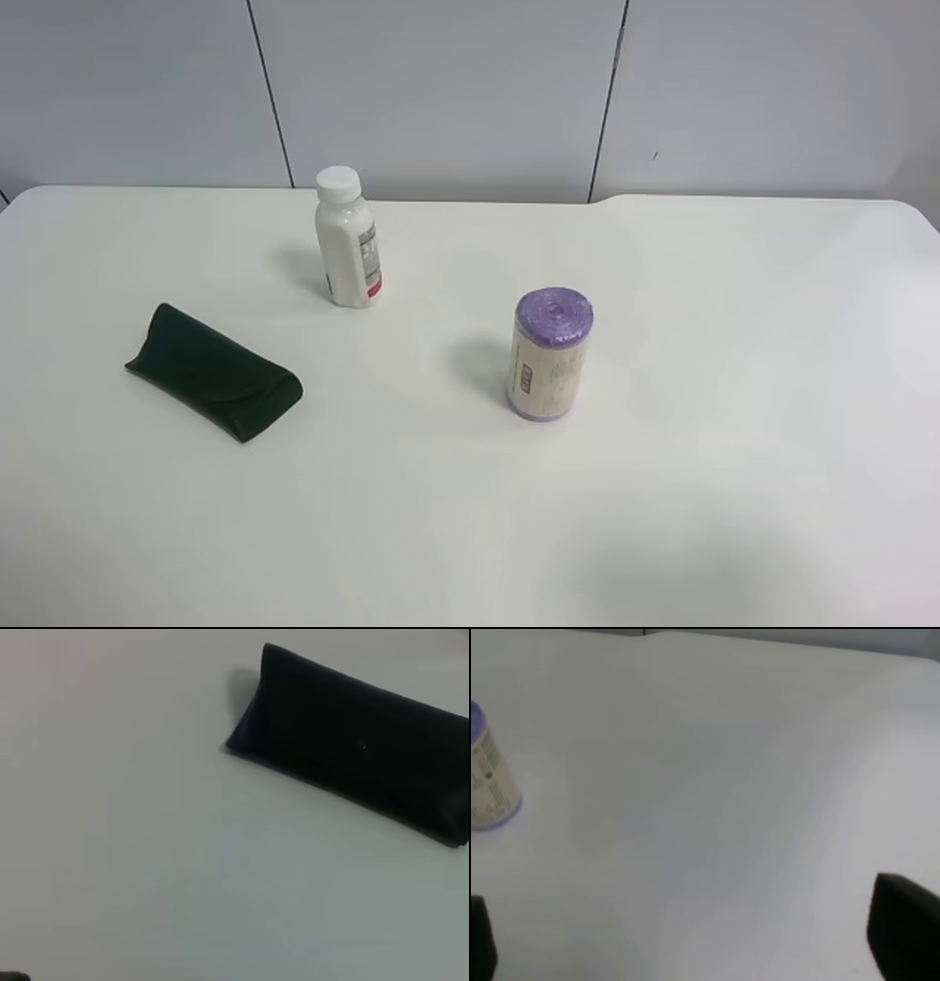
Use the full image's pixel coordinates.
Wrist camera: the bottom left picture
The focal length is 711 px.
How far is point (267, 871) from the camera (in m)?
0.38
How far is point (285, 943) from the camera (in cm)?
35.7
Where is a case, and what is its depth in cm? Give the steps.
Location: (374, 742)
Edges: (354, 800), (396, 694)
Size in pixels = √((396 − 354)² + (800 − 694)²) = 114 px
Real size ≈ 6.4 cm
Distance = focal length × real size ÷ size in pixels = 711 × 6.4 ÷ 114 = 39.9 cm
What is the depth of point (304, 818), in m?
0.40
